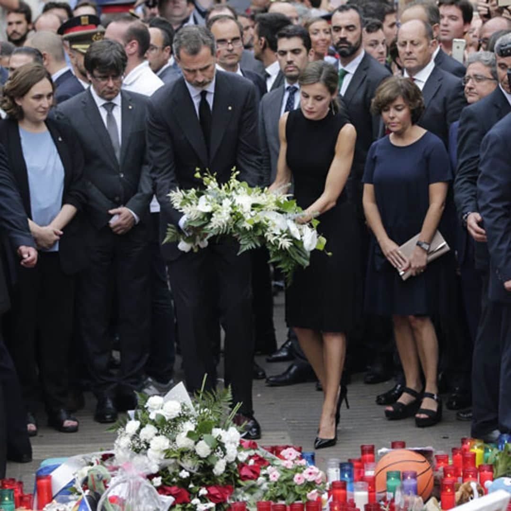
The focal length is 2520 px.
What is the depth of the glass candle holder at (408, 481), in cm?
1276.6
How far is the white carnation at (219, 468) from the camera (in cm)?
1279.7
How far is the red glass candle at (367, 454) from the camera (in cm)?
1444.5
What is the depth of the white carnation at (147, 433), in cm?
1286.7
